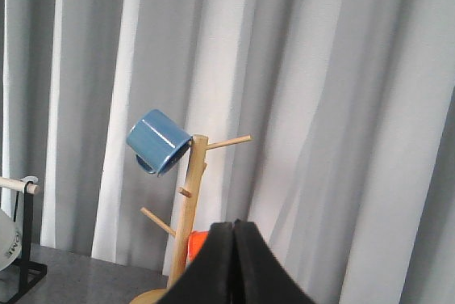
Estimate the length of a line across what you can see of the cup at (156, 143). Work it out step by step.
Actual span ~ 7.5 cm
Edge pixels: (135, 125), (177, 161)
Span in pixels = sqrt((177 - 135)**2 + (161 - 125)**2) = 55 px
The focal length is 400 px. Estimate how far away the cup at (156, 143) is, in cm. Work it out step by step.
Depth = focal length * actual span / span in pixels = 400 * 7.5 / 55 = 54.5 cm
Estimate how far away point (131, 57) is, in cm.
63.5
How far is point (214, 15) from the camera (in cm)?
61.4
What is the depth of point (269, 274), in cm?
8.3
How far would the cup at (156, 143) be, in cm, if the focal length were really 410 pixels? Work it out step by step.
Depth = focal length * actual span / span in pixels = 410 * 7.5 / 55 = 55.9 cm
